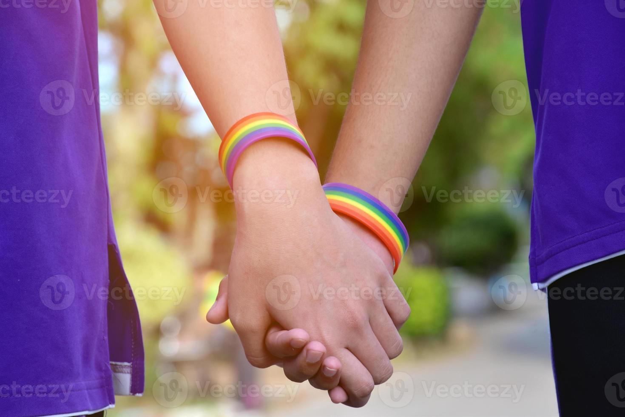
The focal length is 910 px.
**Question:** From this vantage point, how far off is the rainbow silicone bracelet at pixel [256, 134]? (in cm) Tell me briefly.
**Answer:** Estimated at 65.1 centimeters.

